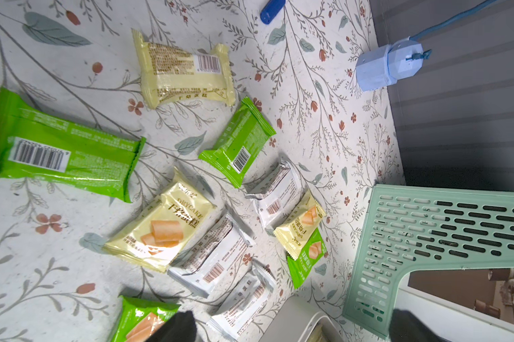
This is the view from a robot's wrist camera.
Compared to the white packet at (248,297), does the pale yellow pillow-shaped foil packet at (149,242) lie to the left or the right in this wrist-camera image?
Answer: left
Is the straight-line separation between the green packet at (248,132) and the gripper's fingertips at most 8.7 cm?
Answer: no
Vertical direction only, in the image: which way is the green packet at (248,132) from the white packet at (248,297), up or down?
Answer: up
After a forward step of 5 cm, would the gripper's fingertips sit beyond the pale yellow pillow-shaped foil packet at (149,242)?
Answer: no
